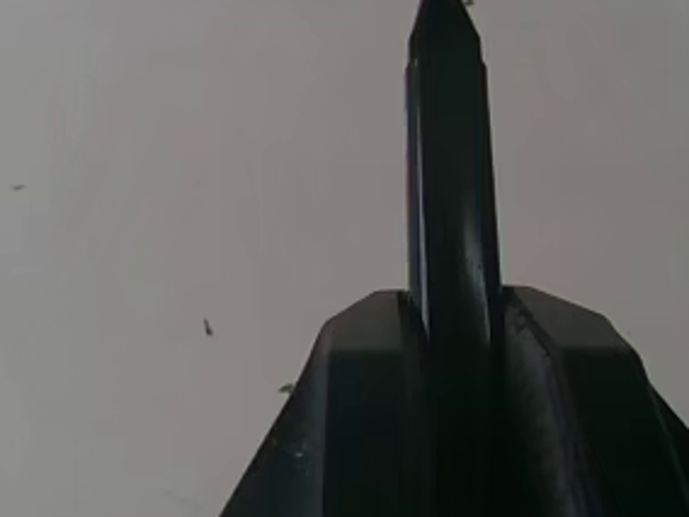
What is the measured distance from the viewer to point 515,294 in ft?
0.294

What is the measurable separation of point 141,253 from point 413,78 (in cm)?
10.0

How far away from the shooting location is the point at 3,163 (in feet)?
0.665

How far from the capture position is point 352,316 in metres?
0.088

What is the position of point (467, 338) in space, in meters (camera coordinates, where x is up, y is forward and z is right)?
(-0.007, 0.087, 0.011)

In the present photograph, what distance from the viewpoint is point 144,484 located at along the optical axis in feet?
0.539

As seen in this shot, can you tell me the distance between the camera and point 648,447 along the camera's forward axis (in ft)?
0.221

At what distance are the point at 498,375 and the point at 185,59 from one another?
14.2 cm

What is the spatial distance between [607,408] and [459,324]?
0.068 feet

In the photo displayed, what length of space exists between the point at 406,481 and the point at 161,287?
125mm

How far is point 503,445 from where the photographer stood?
8.2 cm

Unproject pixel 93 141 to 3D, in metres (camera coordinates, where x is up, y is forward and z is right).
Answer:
(0.025, 0.202, -0.053)

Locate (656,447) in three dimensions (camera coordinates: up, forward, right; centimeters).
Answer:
(-1.3, 6.7, 2.2)

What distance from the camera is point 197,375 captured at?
17.3 centimetres

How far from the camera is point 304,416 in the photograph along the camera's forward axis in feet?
0.240

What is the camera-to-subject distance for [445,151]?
0.315 ft
